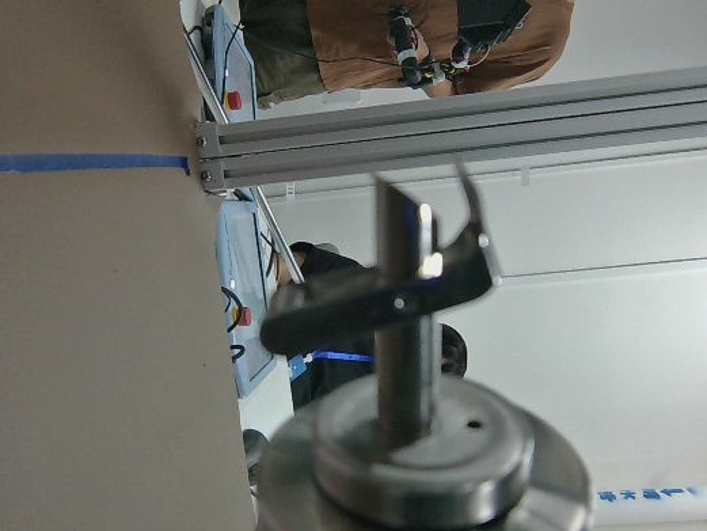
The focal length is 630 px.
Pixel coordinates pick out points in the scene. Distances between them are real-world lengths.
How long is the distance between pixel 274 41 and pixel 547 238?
1439 mm

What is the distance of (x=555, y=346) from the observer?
2.578m

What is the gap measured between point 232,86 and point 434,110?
542 mm

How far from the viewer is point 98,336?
39.1cm

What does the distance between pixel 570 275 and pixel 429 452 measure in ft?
8.186

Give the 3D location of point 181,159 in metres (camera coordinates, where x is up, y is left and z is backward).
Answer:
(0.094, 0.153, -0.554)

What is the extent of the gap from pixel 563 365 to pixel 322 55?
169.3 centimetres

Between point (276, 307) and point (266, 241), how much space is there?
1054mm

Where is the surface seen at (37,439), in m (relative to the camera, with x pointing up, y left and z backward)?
(-0.089, 0.162, -0.321)

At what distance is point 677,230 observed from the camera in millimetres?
2470

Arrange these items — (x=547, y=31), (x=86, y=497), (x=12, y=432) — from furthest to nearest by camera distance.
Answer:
(x=547, y=31), (x=86, y=497), (x=12, y=432)

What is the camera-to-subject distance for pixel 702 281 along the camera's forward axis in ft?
8.200

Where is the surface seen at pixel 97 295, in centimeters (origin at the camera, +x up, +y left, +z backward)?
(-1.9, 16.1, -39.4)

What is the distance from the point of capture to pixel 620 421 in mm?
2616

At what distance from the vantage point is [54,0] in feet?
1.235

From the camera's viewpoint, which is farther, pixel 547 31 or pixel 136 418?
pixel 547 31

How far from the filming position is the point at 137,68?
486mm

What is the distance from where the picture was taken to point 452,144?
0.568m

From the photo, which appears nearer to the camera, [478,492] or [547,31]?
[478,492]

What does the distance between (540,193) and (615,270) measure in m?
0.434

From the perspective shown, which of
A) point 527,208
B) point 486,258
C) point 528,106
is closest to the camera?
point 486,258

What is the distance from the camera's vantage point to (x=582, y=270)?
251.9 cm

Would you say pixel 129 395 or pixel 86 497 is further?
pixel 129 395
